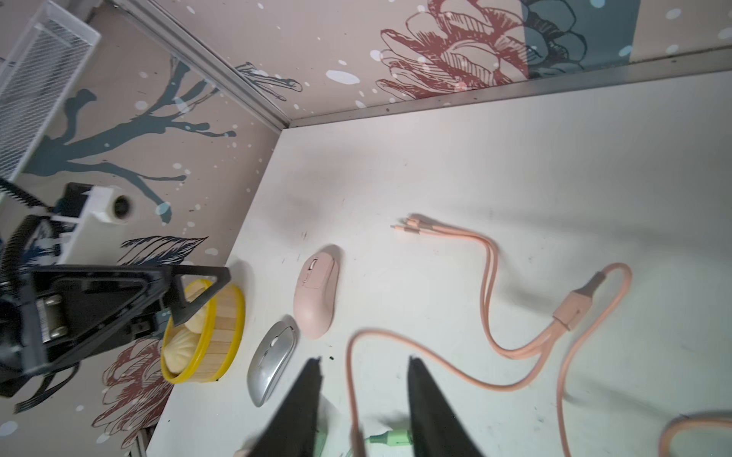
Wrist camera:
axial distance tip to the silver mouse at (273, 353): 19 cm
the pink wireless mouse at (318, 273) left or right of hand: left
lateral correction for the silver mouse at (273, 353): left
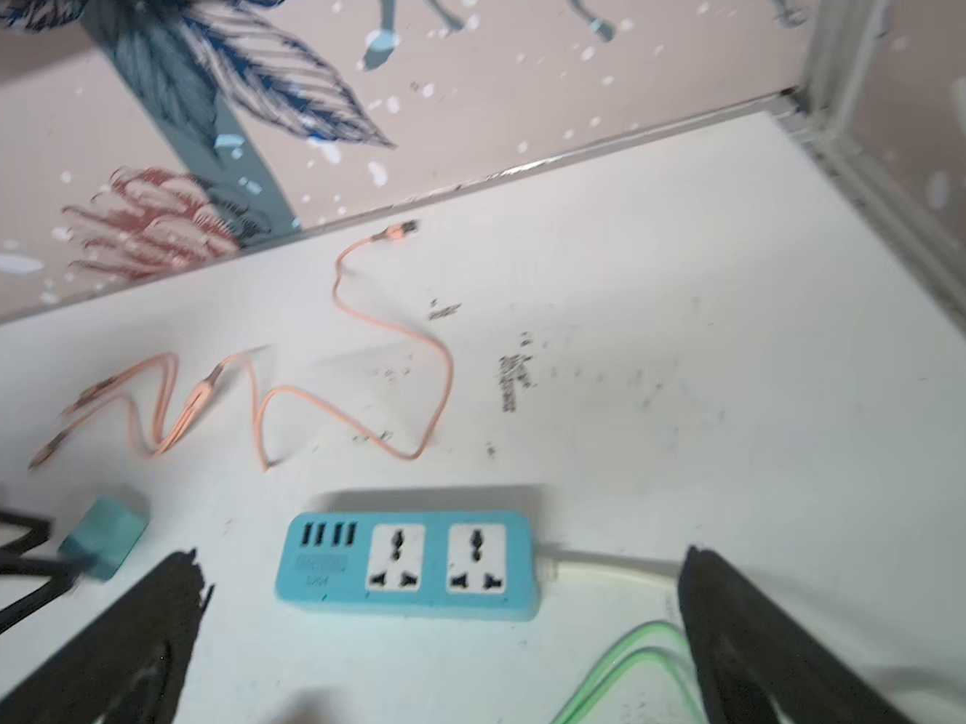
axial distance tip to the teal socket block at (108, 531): 19 cm
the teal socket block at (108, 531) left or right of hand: left
